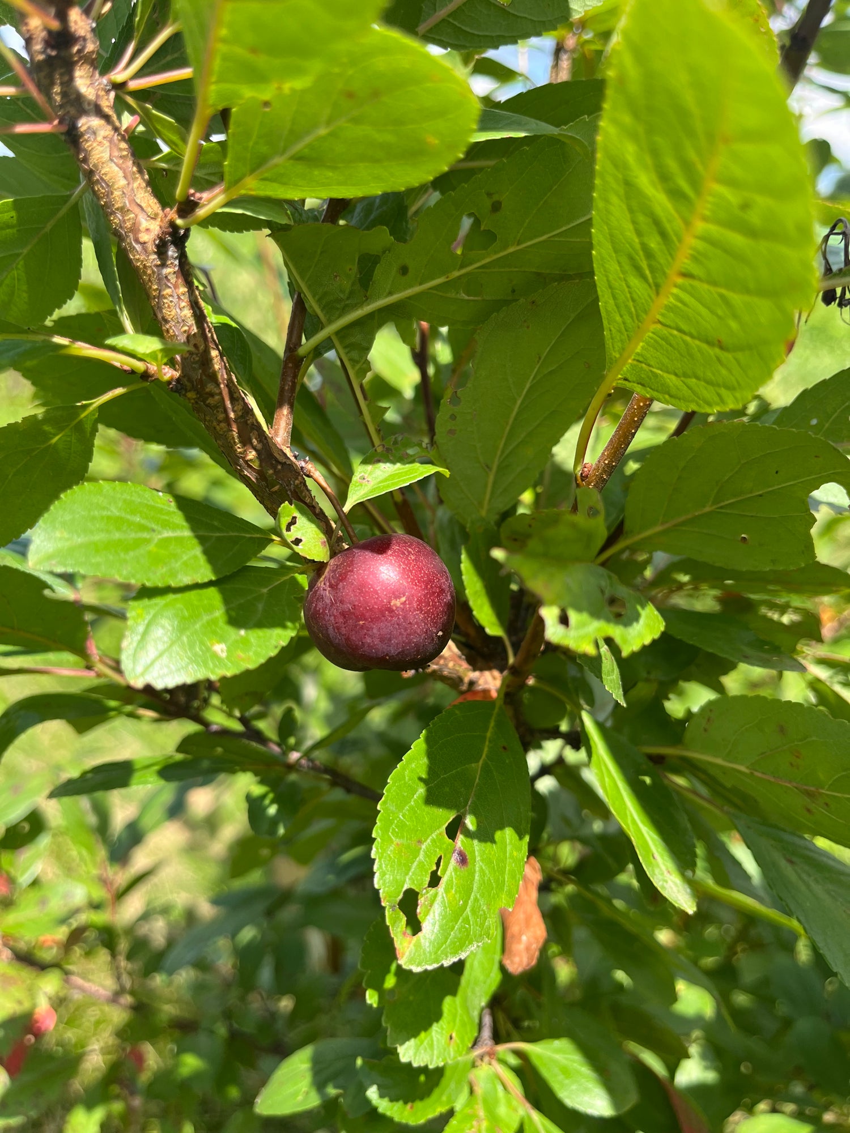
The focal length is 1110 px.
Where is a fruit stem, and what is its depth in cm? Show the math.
Position in the image: (331, 497)
Edge pixels: (305, 460), (358, 541)
Span in the image = √((358 - 305)² + (541 - 460)²) = 97 px
Physical span ≈ 1.6 cm
Depth = focal length × physical span / span in the image = 1110 × 1.6 / 97 = 18.3 cm
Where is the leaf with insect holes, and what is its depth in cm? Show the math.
Position in the image: (453, 835)
Edge pixels: (426, 966), (478, 701)
Span in the image = √((478 - 426)² + (966 - 701)²) = 270 px
Physical span ≈ 4.6 cm
Depth = focal length × physical span / span in the image = 1110 × 4.6 / 270 = 18.9 cm
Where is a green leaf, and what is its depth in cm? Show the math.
Position in the image: (493, 245)
Edge pixels: (305, 349), (590, 177)
Span in the image = √((590 - 305)² + (349 - 177)²) = 333 px
Physical span ≈ 5.6 cm
Depth = focal length × physical span / span in the image = 1110 × 5.6 / 333 = 18.7 cm
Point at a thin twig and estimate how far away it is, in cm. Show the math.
Position in the image: (291, 349)
Edge pixels: (275, 442), (332, 197)
Span in the image = √((332 - 275)² + (442 - 197)²) = 252 px
Physical span ≈ 4.3 cm
Depth = focal length × physical span / span in the image = 1110 × 4.3 / 252 = 18.9 cm
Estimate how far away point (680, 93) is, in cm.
13.0
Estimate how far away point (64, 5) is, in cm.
15.6
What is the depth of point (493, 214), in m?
0.183
